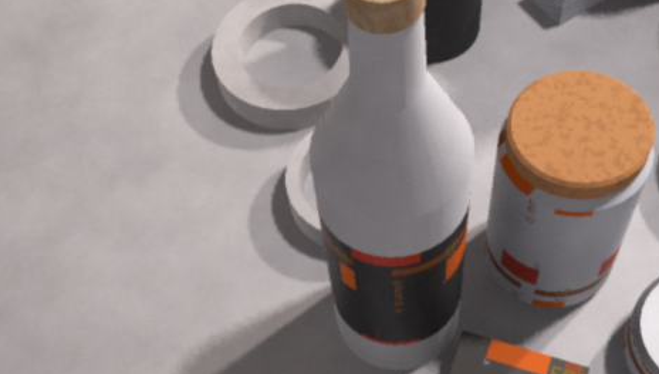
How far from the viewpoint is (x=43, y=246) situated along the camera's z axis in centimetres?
66.0

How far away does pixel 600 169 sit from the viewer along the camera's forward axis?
1.614 feet

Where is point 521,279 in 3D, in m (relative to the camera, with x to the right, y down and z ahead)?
(0.114, 0.055, 0.584)

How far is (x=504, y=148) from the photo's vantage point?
523 mm

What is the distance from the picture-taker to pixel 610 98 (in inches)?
20.22

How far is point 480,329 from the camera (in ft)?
1.98

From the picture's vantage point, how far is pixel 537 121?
510mm

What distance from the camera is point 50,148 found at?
703 mm

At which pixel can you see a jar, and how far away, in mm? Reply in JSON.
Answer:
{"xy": [565, 185], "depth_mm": 491}

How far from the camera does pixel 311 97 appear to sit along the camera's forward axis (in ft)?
2.22
